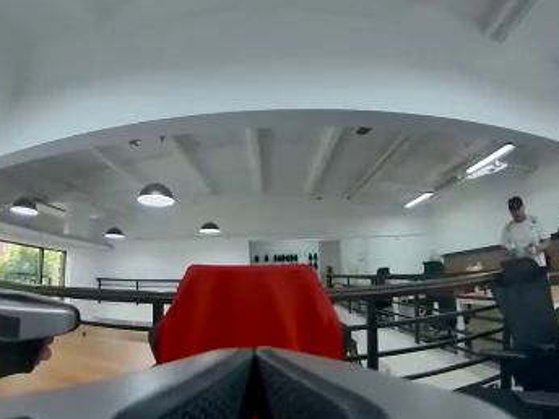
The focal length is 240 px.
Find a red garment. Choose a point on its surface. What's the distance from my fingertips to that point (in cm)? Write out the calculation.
Where the fingertips would meet: pixel (238, 339), depth ≈ 10.7 cm
Red garment: pixel (249, 309), depth ≈ 47.7 cm
Forward = object depth − fingertip depth = 47.7 − 10.7 = 37.0 cm
Right of the fingertips ≈ -0.2 cm
Down from the fingertips ≈ 11.7 cm
Total distance = √(forward² + right² + down²) = √(37.0² + (-0.2)² + 11.7²) = 38.8 cm
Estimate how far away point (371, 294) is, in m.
1.342
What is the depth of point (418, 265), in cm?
589.0
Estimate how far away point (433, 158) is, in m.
4.781
